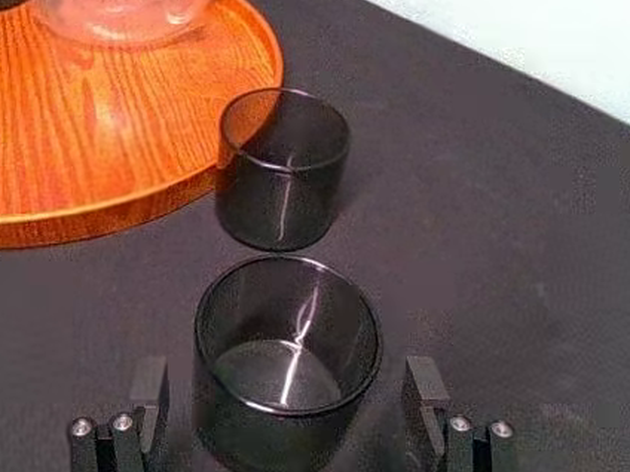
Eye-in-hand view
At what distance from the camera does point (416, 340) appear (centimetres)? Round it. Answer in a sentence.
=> Point (416, 340) appears at a camera distance of 28 centimetres.
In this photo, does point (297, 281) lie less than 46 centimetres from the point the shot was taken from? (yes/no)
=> yes
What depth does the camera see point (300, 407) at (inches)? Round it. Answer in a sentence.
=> From the viewpoint of this photo, point (300, 407) is 10 inches away.
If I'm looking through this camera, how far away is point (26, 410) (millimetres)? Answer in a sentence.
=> The estimated depth of point (26, 410) from the camera is 223 millimetres.
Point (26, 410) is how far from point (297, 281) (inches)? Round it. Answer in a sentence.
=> The straight-line distance between point (297, 281) and point (26, 410) is 5 inches.
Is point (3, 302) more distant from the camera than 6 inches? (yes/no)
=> yes
